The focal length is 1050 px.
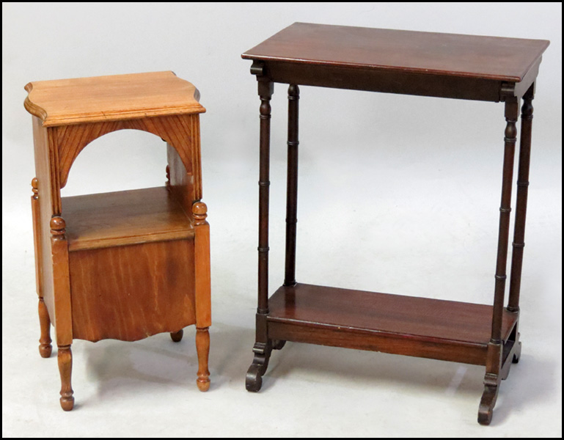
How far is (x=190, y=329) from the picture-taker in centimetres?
429

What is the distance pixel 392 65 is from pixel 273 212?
6.81 feet

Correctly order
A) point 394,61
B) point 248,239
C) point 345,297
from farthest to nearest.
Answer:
1. point 248,239
2. point 345,297
3. point 394,61

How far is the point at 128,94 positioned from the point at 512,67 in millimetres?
1285

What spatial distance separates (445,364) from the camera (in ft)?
13.1

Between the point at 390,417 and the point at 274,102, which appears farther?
the point at 274,102

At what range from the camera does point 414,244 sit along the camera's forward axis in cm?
499

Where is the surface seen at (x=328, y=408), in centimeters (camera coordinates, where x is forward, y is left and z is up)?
(370, -17, -67)

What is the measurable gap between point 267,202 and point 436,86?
29.1 inches

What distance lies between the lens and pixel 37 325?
4289 mm

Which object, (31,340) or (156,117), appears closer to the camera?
(156,117)

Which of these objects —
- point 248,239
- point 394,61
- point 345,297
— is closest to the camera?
point 394,61

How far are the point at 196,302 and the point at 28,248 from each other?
5.05ft

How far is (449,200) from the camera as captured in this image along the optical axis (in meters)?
5.33

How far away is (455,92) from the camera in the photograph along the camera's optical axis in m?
3.32

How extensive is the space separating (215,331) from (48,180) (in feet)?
3.63

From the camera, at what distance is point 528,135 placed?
12.2 feet

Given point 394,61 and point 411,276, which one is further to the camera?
point 411,276

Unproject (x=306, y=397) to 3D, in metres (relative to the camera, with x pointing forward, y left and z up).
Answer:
(3.77, -0.09, -0.64)

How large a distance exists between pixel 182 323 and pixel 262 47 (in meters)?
1.01

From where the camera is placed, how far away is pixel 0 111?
17.8 feet

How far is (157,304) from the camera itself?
12.0 ft

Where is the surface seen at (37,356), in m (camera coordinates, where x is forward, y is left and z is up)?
(4.06, 0.95, -0.53)
